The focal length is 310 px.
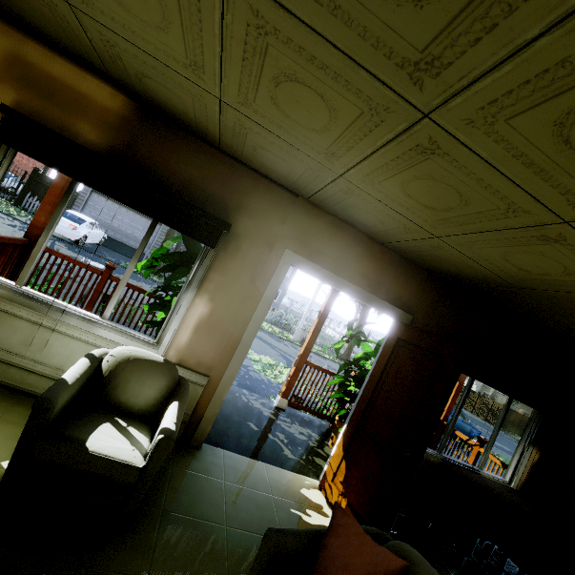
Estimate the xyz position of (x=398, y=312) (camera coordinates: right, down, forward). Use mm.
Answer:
(1307, 289, 3569)

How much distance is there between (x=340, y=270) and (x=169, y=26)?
2.45 metres

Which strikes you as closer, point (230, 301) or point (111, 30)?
point (111, 30)

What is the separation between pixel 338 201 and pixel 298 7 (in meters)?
1.78

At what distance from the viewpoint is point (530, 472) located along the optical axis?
4257 millimetres

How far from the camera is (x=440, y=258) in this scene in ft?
9.95

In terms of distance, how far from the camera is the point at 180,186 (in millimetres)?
2939

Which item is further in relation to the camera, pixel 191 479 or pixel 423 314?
pixel 423 314

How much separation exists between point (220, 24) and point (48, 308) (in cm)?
266

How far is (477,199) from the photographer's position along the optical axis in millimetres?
1792

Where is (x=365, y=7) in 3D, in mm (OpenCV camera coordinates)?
(272, -973, 1038)

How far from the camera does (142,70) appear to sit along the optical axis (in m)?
2.23

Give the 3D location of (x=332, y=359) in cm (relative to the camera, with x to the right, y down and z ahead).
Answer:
(294, 465, 1990)

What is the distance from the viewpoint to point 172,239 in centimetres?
429

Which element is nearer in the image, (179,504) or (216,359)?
(179,504)

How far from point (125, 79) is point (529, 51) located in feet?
9.19

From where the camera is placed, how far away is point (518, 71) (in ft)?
3.27

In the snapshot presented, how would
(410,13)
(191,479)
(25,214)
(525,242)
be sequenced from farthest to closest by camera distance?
(25,214), (191,479), (525,242), (410,13)

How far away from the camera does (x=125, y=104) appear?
2782mm

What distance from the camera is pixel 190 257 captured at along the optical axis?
3728 mm

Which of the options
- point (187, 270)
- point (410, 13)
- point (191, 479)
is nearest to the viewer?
point (410, 13)

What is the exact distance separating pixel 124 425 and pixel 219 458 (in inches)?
53.4

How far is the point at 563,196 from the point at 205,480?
326cm
